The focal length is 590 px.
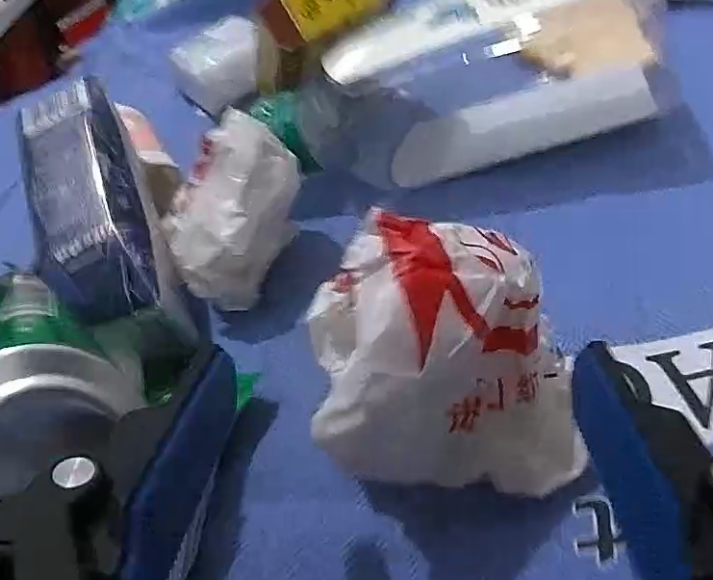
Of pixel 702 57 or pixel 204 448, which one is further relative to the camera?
pixel 702 57

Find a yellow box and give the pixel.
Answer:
[331,3]

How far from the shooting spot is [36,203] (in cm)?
14.5

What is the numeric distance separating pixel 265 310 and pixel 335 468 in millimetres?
63

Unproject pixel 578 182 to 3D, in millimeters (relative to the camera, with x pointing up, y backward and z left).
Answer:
(30, -159, -63)

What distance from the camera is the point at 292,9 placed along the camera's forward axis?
18.2 centimetres

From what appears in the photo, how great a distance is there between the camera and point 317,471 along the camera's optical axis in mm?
147

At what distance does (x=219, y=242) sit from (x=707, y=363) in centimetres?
13.8

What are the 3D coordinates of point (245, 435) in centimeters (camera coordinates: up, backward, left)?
(-4.2, -16.4, 3.2)

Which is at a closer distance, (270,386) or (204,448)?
(204,448)

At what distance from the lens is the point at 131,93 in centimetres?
38.6

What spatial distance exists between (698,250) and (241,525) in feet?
0.445

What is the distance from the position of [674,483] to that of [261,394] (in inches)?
4.86

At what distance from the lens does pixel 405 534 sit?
12.7cm

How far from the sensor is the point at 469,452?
0.115 metres

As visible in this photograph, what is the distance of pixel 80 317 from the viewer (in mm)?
151

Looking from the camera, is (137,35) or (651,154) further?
(137,35)

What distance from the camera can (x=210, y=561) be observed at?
0.478 ft
